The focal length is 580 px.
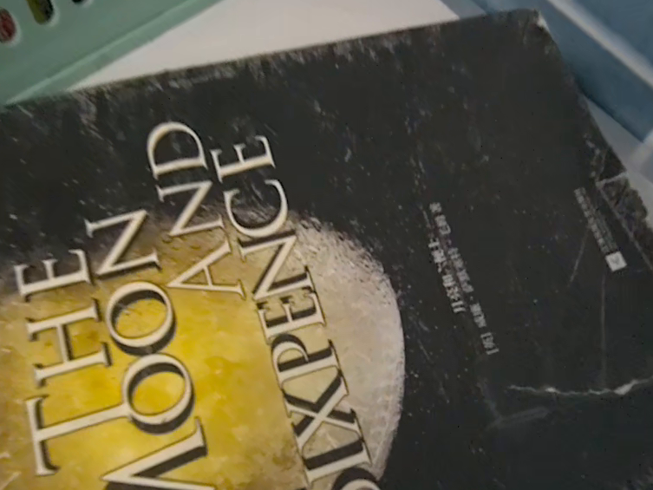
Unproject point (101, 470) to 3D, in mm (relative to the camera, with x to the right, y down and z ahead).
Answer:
(-50, 48, 128)

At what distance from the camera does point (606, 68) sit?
0.254m

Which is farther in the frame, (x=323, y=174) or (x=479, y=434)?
(x=323, y=174)

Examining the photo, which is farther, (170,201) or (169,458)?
(170,201)

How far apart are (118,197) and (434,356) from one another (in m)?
0.092

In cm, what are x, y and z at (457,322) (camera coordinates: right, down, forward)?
(3.6, 2.0, 15.6)

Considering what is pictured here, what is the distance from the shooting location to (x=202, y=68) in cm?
18.1

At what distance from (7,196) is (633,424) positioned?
0.172 m

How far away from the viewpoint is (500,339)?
0.508 feet

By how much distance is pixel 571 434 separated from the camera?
0.474 ft

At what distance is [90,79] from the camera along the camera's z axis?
0.222 m

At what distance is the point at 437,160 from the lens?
0.179 meters

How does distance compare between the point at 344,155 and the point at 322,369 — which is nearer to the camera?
the point at 322,369

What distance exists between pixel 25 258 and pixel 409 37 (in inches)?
5.09

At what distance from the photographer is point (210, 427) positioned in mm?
135

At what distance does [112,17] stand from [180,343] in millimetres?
124

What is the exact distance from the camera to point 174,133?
171 mm

